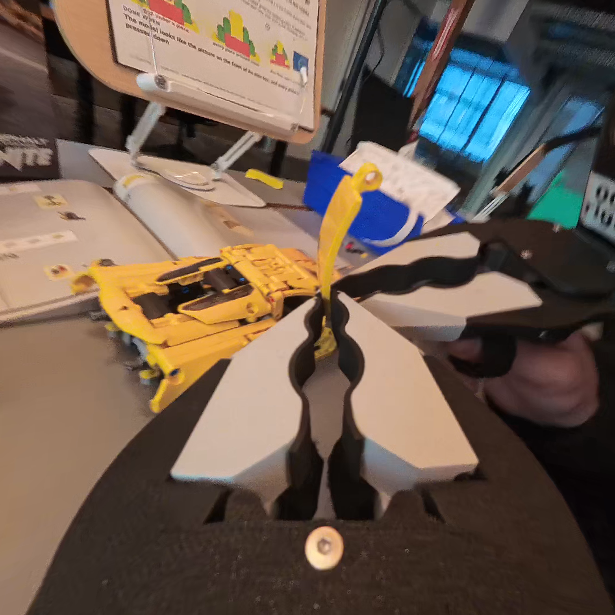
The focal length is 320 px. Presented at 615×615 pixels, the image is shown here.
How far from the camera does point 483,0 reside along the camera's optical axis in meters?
4.50

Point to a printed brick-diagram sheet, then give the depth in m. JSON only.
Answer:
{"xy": [215, 10], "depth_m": 0.407}

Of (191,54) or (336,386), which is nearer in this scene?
(336,386)

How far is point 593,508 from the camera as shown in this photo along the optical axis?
21.8cm

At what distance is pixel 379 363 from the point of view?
3.59 inches

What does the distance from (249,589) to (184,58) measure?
0.49 metres

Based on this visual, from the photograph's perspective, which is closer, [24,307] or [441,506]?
[441,506]

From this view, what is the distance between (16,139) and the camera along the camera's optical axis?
1.170 feet

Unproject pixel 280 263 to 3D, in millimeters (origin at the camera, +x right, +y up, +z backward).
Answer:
(-20, 34, -272)

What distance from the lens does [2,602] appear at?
12.1cm

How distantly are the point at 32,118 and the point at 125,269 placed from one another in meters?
0.26

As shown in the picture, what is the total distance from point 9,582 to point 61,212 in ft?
0.97

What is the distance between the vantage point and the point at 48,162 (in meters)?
0.38

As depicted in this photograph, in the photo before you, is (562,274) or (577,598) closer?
(577,598)

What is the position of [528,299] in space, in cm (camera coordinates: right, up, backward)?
(10.7, 0.3, -14.4)

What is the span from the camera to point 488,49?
4.84 metres

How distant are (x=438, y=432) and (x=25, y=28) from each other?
0.47m

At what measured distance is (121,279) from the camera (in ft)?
0.71
